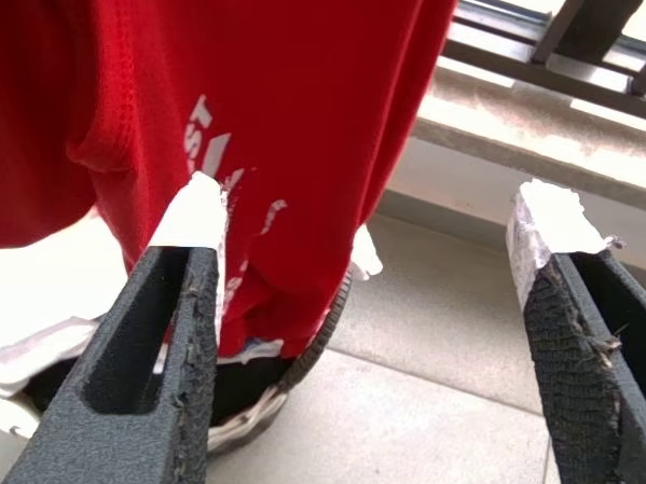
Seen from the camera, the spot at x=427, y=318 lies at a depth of 102.9 centimeters.
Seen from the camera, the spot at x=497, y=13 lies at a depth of 86.0 centimeters.
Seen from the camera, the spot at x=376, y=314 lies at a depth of 102.4 centimeters.
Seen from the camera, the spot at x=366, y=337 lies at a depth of 100.6 centimeters.
